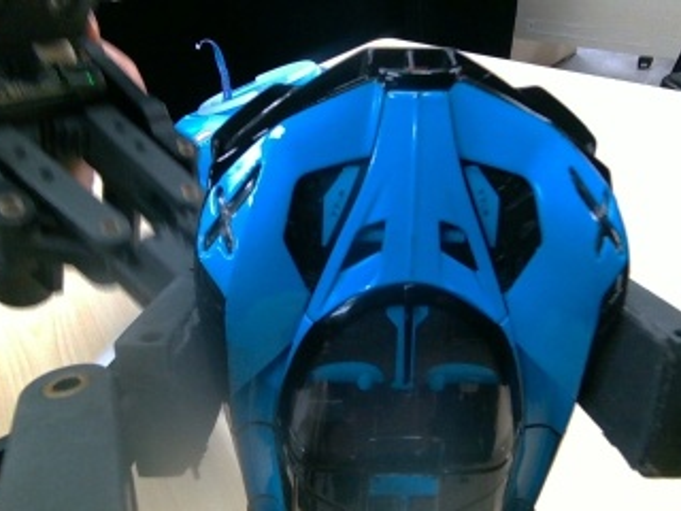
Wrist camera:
Q1. From the camera, how far is the blue toy car @ (411, 265) (centimetres)? Tell me briefly.
A1. Roughly 6.3 cm from the viewpoint.

Q2. In this picture, how far from the camera is the spot at (316, 463) (centimetres)? Tell me briefly.
A2. Somewhere near 7.4 cm.

Q3. What's the depth to the spot at (311, 348) (centimetres)? Tell me briefly.
A3. I'd say 6.7 cm.

Q4. I want to know how far the spot at (303, 199) is from the camera. Use centimetres. Tell me briefly.
A4. I'd estimate 6.3 cm.

Q5. Distance of the spot at (613, 409) from camera < 3 cm? Yes or no?
A5. no

Q6. Estimate the distance from the camera to the spot at (322, 184). Use centimetres. Tell me briefly.
A6. The camera is 6.2 cm from the spot at (322, 184).

Q7. Need depth of the spot at (250, 169) from the camera. Use centimetres. Tell me briefly.
A7. 6.3 cm, roughly.

Q8. Depth of the spot at (492, 477) from the viewer (centimetres)? Tell me briefly.
A8. It's roughly 7.4 cm from the lens.

